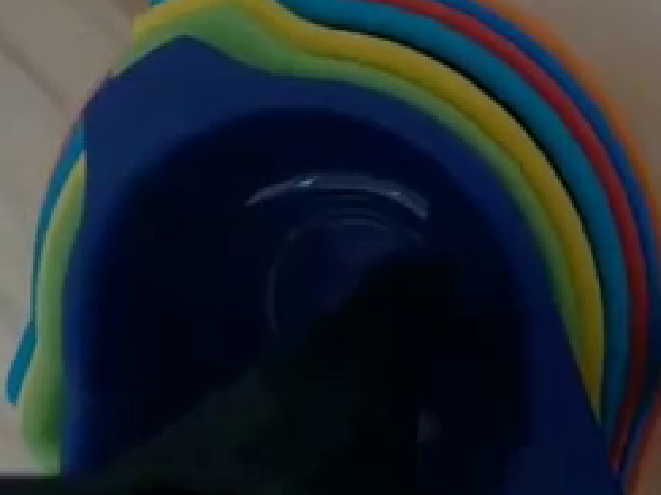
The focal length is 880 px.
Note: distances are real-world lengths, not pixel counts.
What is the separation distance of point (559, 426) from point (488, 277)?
0.016m

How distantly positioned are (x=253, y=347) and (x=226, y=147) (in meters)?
0.023

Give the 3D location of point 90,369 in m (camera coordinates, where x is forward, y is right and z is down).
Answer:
(0.096, -0.024, 0.012)

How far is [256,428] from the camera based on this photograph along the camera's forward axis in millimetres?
67

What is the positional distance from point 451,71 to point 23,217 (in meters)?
0.113

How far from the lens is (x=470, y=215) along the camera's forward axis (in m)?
0.088

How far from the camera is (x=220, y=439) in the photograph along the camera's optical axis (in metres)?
0.066

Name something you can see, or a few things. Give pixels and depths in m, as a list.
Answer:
- dark navy cup (196, 252): 0.099 m
- measuring cups (321, 47): 0.092 m

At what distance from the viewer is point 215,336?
0.101 m

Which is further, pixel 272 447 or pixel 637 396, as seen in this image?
pixel 637 396

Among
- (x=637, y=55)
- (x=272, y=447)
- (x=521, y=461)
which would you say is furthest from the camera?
(x=637, y=55)

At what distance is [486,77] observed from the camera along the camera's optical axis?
0.090 m

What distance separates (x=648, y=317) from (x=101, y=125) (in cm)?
6.2

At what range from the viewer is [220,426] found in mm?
68

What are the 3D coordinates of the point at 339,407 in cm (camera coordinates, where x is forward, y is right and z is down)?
(7.0, 0.1, 1.2)

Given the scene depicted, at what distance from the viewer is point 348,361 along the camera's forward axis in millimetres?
78

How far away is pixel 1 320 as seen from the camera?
183mm

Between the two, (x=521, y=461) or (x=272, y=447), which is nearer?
(x=272, y=447)
